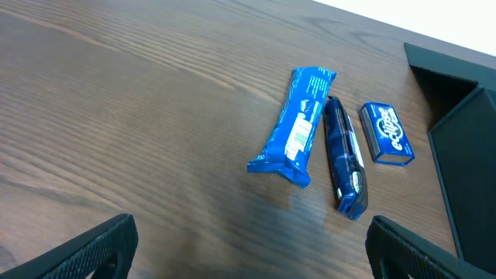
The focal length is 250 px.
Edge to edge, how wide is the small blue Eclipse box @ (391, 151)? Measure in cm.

About 4.3cm.

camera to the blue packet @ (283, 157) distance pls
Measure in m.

About 0.217m from the camera.

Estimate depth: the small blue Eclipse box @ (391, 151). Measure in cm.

The camera is 26.5cm from the small blue Eclipse box @ (391, 151).

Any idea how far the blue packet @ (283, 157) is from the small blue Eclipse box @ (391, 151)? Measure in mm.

Around 131mm.

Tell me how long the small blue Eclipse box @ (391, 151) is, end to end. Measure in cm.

close to 8.0cm

